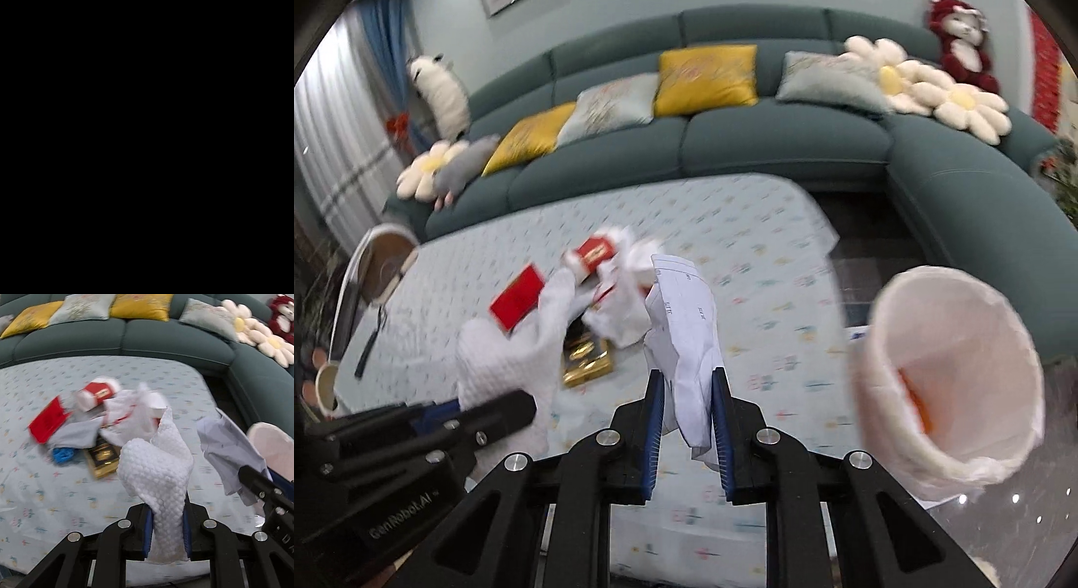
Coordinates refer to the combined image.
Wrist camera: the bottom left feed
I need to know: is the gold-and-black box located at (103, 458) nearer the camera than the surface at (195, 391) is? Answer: Yes
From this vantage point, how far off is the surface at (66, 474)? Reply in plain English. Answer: It's 26 cm away.
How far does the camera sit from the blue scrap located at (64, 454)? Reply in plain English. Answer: Around 27 cm.
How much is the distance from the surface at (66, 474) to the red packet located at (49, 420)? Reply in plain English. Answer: Roughly 12 cm in a straight line.
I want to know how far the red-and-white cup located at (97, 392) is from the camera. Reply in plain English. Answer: The red-and-white cup located at (97, 392) sits about 33 cm away.
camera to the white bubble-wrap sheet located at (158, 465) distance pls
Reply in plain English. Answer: Roughly 10 cm from the viewpoint.
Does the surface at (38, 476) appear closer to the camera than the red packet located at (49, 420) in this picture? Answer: Yes
